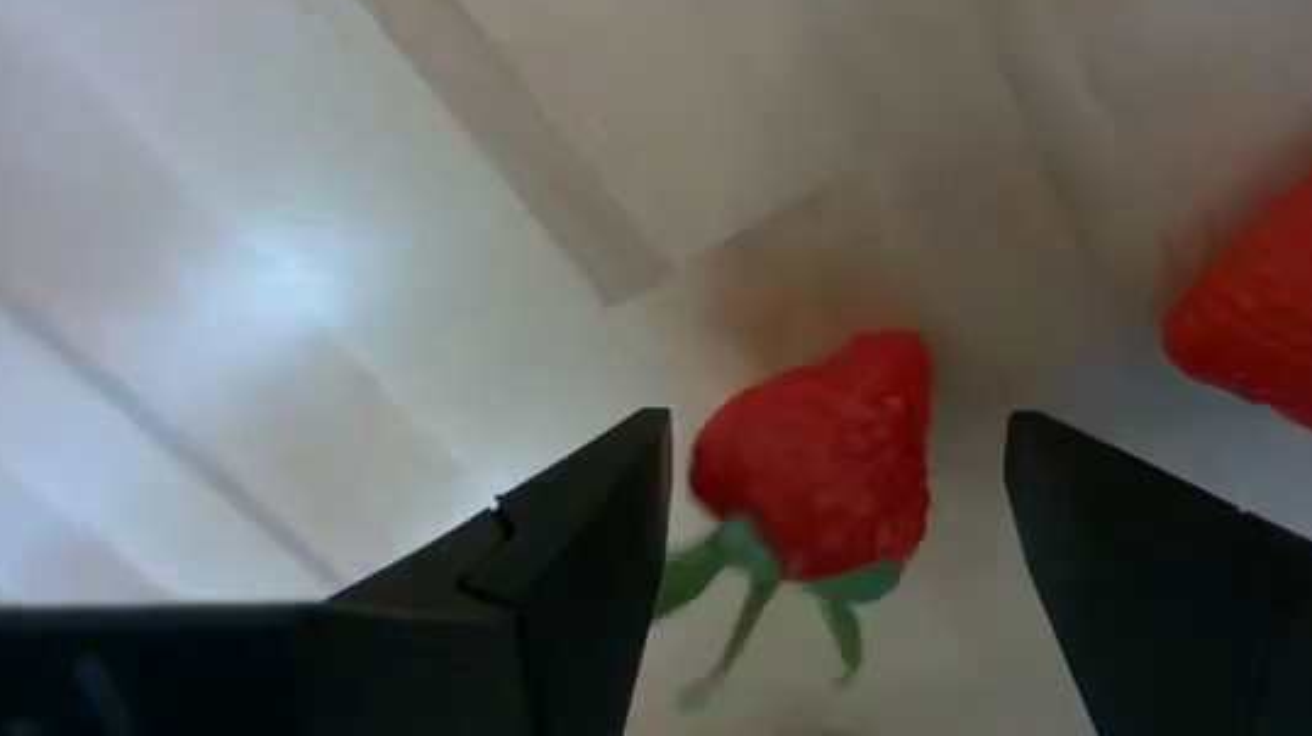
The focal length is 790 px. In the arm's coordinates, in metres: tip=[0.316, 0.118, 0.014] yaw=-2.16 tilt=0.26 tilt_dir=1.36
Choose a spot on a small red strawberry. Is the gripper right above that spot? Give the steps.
Small red strawberry: pixel (808, 452)
Spot straight below the gripper: (843, 441)
Offset right in the image ≈ -0.003 m
Offset up in the image ≈ 0.008 m
Image right, in the arm's axes = (cos(yaw), sin(yaw)) = (cos(-2.16), sin(-2.16)) = (-0.556, -0.831)
Image up, in the arm's axes = (-sin(yaw), cos(yaw)) = (0.831, -0.556)
Move = offset right * image right + offset up * image up = -0.003 * (-0.556, -0.831) + 0.008 * (0.831, -0.556) = (0.008, -0.002) m
Target = tip + move = (0.316, 0.118) + (0.008, -0.002) = (0.324, 0.116) m
Distance to move = sqrt(0.008^2 + (-0.002)^2) = 0.008 m
Lined up (within 0.02 m)? 0.008 < 0.02, so yes
